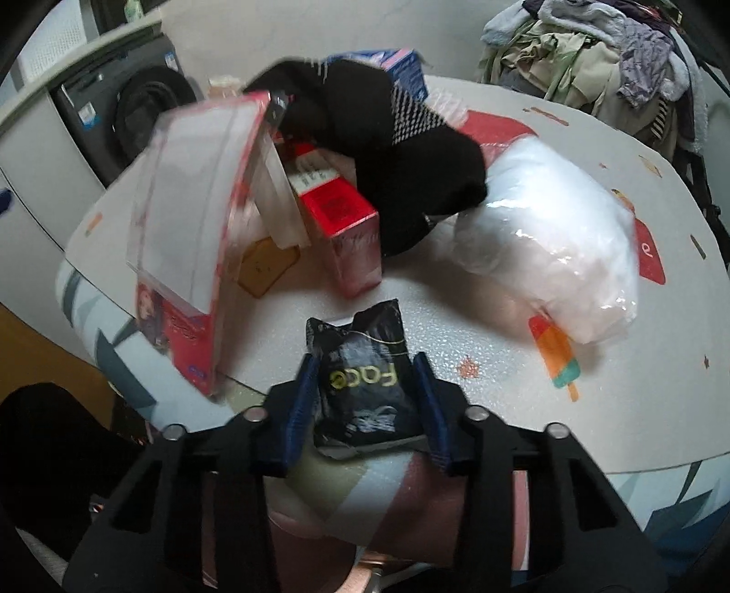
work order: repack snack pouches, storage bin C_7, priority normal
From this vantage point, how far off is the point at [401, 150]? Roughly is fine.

Depth: 113 millimeters.

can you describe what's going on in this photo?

a black gripper is reaching toward a table with a patterned cover, where a few packages and some dark fabric are sitting. behind the table there's a pile of clothes on one side and a dark front-loading machine on the other.

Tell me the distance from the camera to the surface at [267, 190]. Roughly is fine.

Depth: 113 millimeters.

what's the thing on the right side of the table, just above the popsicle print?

it's a puffy white bag that looks like plastic.

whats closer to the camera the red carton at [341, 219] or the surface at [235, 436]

Pretty sure it's the surface at [235, 436].

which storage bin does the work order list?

the work order lists storage bin C_7.

